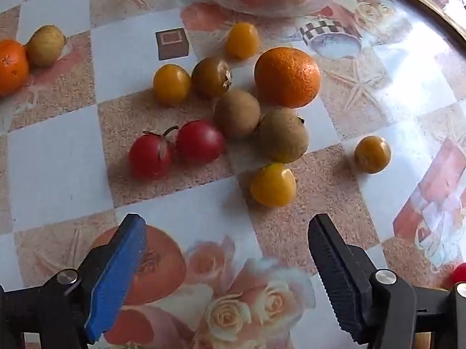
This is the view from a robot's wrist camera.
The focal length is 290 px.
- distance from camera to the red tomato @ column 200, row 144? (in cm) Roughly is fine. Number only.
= 14
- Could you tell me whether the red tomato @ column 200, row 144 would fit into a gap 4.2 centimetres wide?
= Yes
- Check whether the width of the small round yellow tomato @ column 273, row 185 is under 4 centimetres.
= Yes
